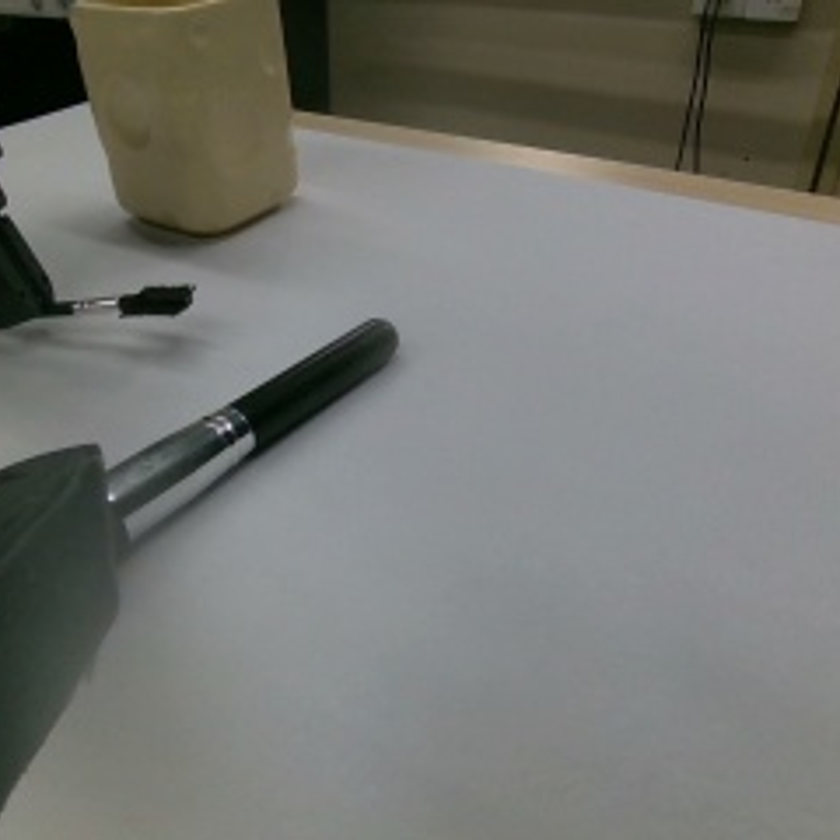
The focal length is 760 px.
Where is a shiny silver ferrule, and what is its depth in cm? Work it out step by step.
Position in the image: (187, 460)
Edge pixels: (163, 439), (198, 492)
Apparent span = √((198 − 163)² + (492 − 439)²) = 64 px
True span ≈ 1.9 cm
Distance = focal length × true span / apparent span = 760 × 1.9 / 64 = 22.6 cm
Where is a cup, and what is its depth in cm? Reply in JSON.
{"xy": [180, 57], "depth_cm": 33.9}
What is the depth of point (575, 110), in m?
1.486
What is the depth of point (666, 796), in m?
0.158
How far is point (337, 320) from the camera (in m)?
0.321
